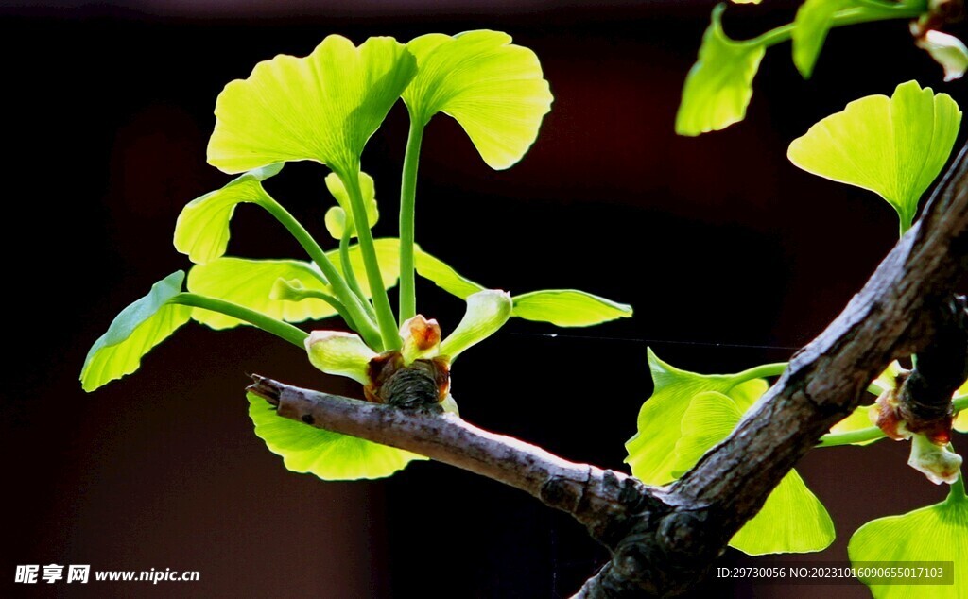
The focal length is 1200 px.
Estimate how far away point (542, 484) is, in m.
0.13
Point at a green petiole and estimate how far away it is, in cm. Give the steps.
Location: (408, 220)
Edge pixels: (401, 324), (412, 117)
Size in the image = √((412 - 401)² + (324 - 117)²) = 207 px
Actual size ≈ 2.6 cm
Distance = focal length · actual size / size in the image = 1200 · 2.6 / 207 = 15.1 cm
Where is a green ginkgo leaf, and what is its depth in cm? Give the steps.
Location: (290, 272)
Edge pixels: (192, 291), (399, 268)
Size in the image = √((399 - 192)² + (291 - 268)²) = 208 px
Actual size ≈ 3.1 cm
Distance = focal length · actual size / size in the image = 1200 · 3.1 / 208 = 17.9 cm
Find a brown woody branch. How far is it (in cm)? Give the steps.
Location: (473, 453)
Edge pixels: (254, 384), (641, 508)
Size in the image = √((641 - 254)² + (508 - 384)²) = 406 px
Actual size ≈ 4.4 cm
Distance = focal length · actual size / size in the image = 1200 · 4.4 / 406 = 13.0 cm
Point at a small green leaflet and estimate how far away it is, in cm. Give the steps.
Location: (324, 447)
Edge pixels: (252, 422), (425, 458)
Size in the image = √((425 - 252)² + (458 - 422)²) = 177 px
Actual size ≈ 2.4 cm
Distance = focal length · actual size / size in the image = 1200 · 2.4 / 177 = 16.3 cm
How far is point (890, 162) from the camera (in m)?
0.14
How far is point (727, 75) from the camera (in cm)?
10.9
